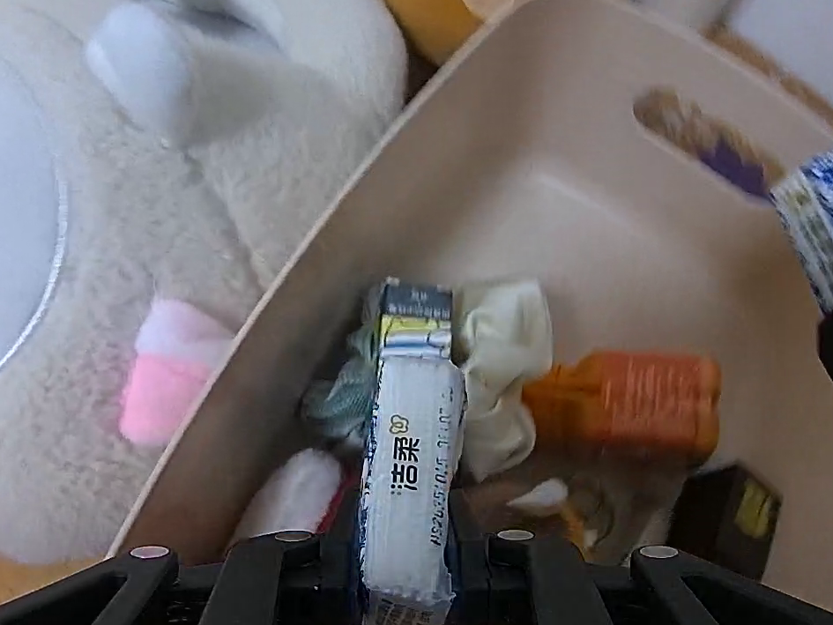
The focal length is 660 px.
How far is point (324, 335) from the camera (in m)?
0.220
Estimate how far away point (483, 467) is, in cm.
22.0
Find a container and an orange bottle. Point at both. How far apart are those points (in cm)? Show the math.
Container: at (519, 167), depth ~ 31.8 cm
Orange bottle: at (646, 401), depth ~ 23.2 cm
Offset in the image plane ~ 11.5 cm
Depth offset = 31.8 - 23.2 = 8.6 cm
Total distance = sqrt(offset in the image plane**2 + depth offset**2) = sqrt(11.5**2 + 8.6**2) = 14.4 cm
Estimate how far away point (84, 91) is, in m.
0.163
